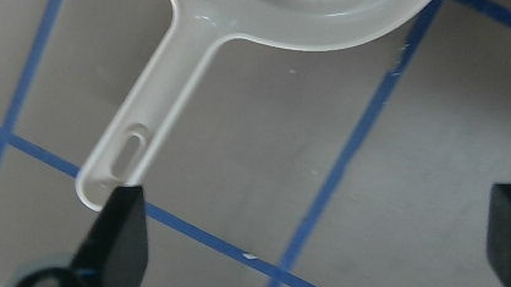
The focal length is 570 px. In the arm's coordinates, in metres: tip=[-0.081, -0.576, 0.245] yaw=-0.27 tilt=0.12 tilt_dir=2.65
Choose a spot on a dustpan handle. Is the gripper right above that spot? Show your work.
Dustpan handle: at (152, 104)
Going straight down, the gripper lands at: (339, 57)
Error right in the image ~ -0.110 m
Error up in the image ~ -0.018 m
Image right, in the arm's axes = (cos(yaw), sin(yaw)) = (cos(-0.27), sin(-0.27)) = (0.964, -0.267)
Image up, in the arm's axes = (-sin(yaw), cos(yaw)) = (0.267, 0.964)
Move = error right * image right + error up * image up = -0.110 * (0.964, -0.267) + (-0.018) * (0.267, 0.964) = (-0.111, 0.012) m
Target = tip + move = (-0.081, -0.576) + (-0.111, 0.012) = (-0.192, -0.564) m
Distance to move = sqrt((-0.111)**2 + 0.012**2) = 0.112 m
Lined up (within 0.02 m)? 0.112 >= 0.02, so no
